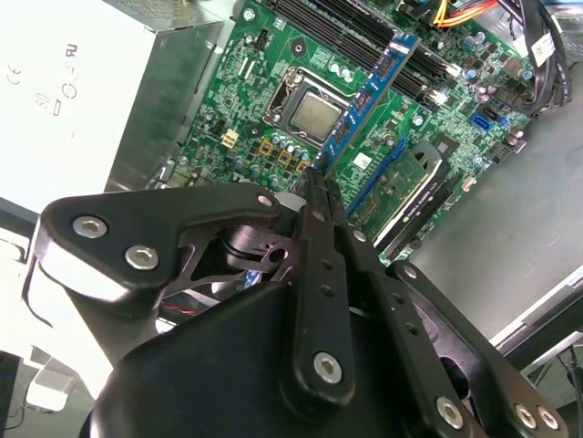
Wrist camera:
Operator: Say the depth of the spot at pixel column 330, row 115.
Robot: 12 inches
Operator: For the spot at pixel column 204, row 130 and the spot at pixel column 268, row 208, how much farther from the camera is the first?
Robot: 8 inches
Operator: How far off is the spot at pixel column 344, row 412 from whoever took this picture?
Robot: 3 inches
